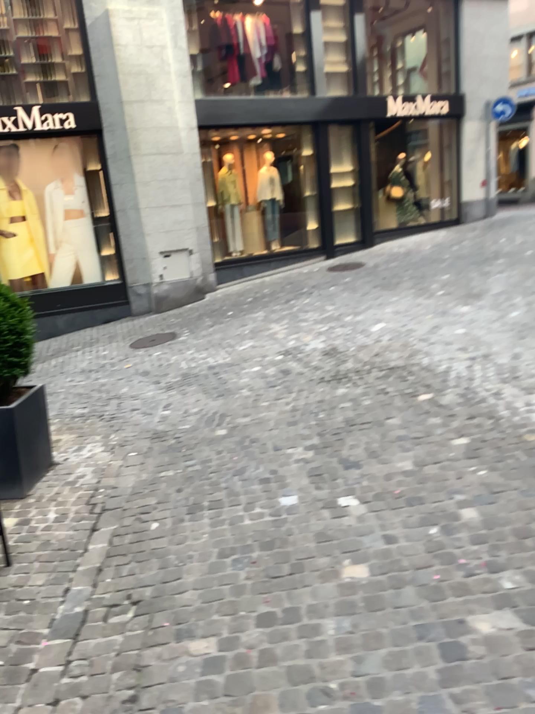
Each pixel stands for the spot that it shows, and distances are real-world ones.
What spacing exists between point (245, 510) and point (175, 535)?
387 millimetres

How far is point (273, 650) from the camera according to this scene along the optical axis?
6.90ft

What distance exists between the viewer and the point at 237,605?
2.38m

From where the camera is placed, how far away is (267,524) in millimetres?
2967

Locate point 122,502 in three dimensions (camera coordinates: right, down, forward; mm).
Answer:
(-858, 913, 3521)

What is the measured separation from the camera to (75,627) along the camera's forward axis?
2.44m

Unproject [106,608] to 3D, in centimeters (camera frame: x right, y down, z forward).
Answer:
(-69, 111, 253)

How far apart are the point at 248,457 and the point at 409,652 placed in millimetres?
1985

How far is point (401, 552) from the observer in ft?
8.29

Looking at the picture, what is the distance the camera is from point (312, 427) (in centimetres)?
414

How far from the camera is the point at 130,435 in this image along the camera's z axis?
183 inches

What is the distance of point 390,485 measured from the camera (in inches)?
123

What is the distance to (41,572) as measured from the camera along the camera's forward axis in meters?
2.86

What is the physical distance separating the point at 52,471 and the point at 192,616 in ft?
6.71

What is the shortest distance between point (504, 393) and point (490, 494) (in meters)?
1.42

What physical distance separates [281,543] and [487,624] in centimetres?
101

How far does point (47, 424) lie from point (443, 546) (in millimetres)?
3478

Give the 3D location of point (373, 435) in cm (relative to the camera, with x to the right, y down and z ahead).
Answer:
(69, 55, 381)
